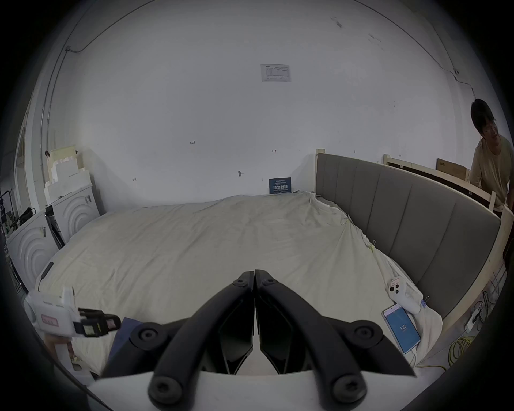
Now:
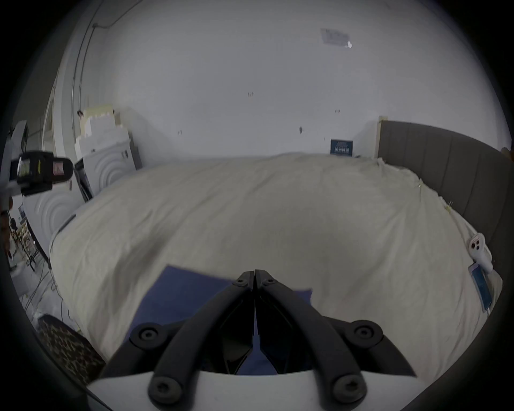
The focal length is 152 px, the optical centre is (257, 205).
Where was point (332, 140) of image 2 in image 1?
[271, 180]
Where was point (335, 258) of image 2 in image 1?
hidden
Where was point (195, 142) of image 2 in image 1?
[148, 189]
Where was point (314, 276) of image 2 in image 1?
hidden
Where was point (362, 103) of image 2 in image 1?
[298, 139]
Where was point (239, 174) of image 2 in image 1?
[179, 230]
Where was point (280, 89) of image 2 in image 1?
[219, 137]
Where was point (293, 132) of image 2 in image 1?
[233, 176]
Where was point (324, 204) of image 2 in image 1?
[233, 264]
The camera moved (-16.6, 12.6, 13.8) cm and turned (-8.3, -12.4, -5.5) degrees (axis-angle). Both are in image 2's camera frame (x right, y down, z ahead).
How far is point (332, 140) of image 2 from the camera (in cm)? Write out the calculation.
Match in image 1: (271, 180)
Lens distortion: too large to triangulate
Depth ≈ 94.9 cm
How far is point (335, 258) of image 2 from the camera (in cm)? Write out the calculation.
Match in image 1: hidden, so can't triangulate
Depth ≈ 23.5 cm
